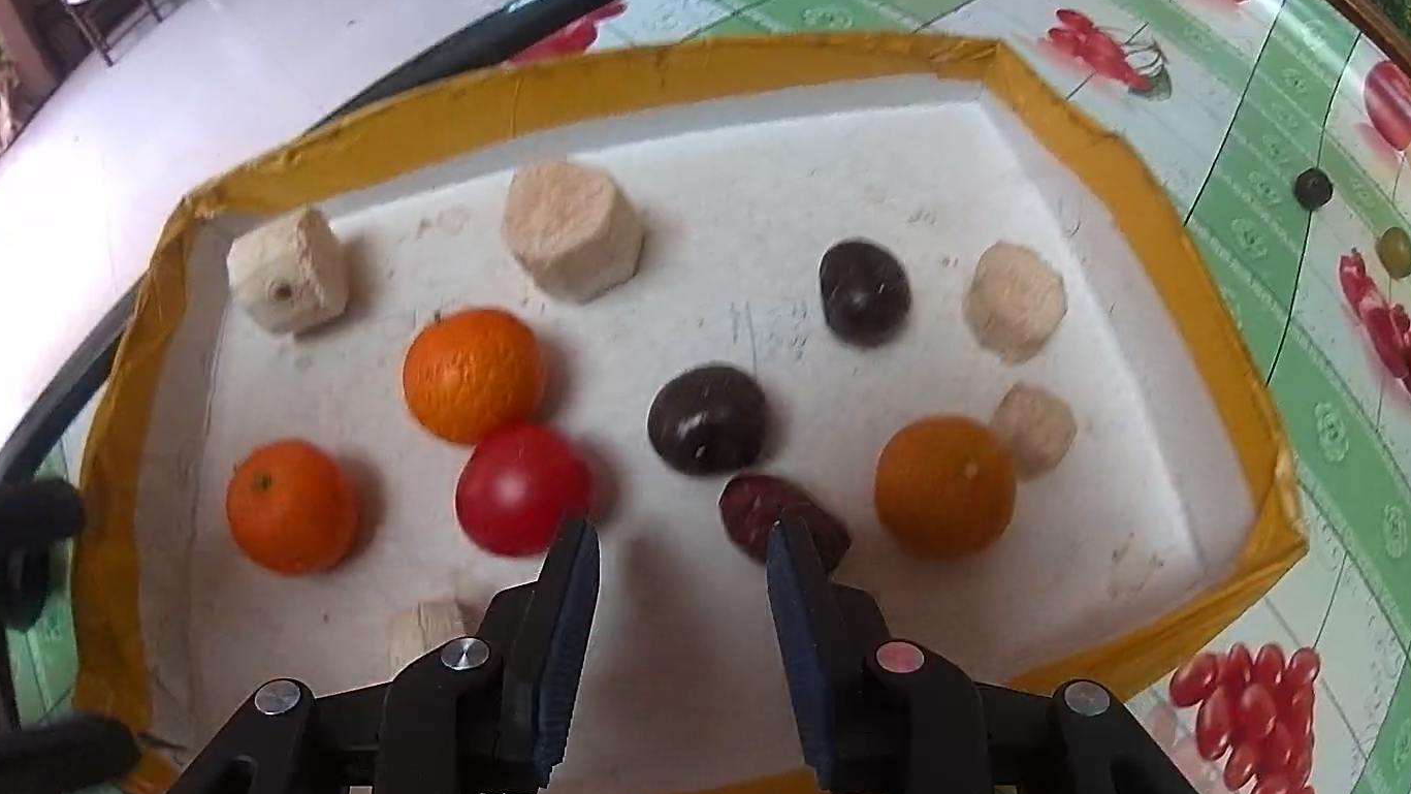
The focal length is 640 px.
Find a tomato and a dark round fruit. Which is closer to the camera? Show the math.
Tomato: at (524, 481), depth ≈ 12.7 cm
Dark round fruit: at (863, 281), depth ≈ 15.2 cm
Depths: 12.7 < 15.2
Answer: tomato
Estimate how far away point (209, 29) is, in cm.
192.0
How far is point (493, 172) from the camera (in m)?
0.19
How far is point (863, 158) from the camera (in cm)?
19.0
